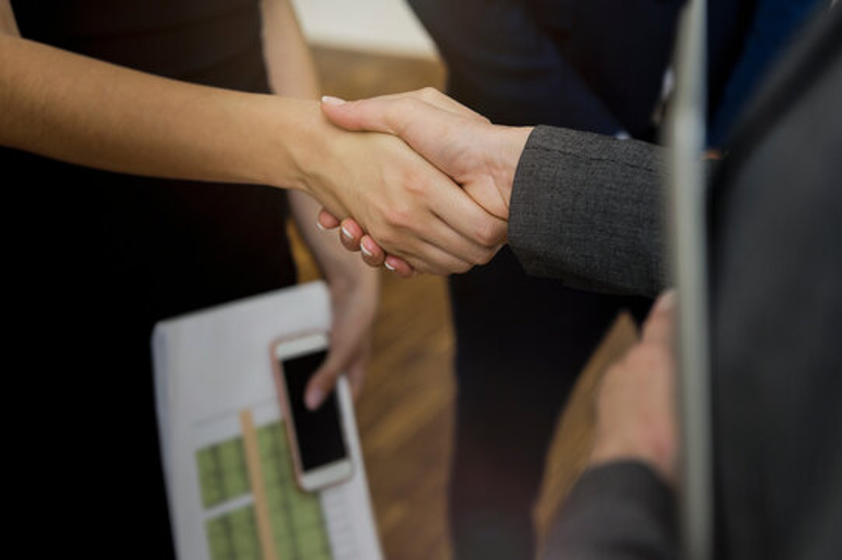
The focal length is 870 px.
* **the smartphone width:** 56 millimetres
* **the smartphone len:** 133 millimetres
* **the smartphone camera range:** 758 millimetres
